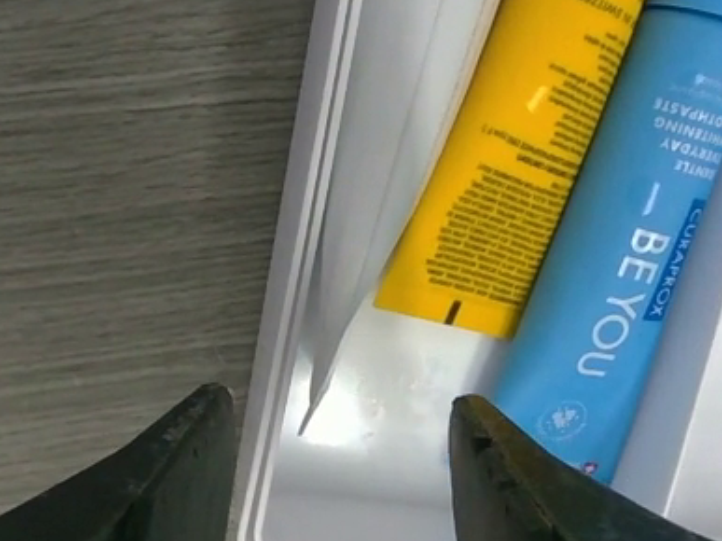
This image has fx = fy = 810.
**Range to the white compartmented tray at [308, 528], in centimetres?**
The white compartmented tray at [308, 528] sits about 20.3 cm away.

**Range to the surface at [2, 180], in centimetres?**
The surface at [2, 180] sits about 19.6 cm away.

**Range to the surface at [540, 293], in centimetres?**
The surface at [540, 293] sits about 21.1 cm away.

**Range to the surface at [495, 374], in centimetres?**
The surface at [495, 374] sits about 22.4 cm away.

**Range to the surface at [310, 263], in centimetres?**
The surface at [310, 263] sits about 17.9 cm away.

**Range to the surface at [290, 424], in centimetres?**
The surface at [290, 424] sits about 21.6 cm away.

